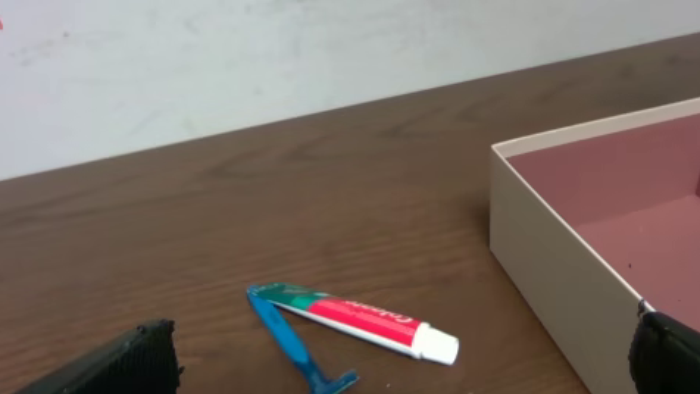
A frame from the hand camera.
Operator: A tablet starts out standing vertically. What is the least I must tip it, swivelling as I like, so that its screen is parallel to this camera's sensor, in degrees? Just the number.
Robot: 34
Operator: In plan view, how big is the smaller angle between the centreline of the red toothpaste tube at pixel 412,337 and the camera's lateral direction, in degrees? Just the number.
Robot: 32
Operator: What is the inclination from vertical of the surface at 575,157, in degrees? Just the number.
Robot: 1
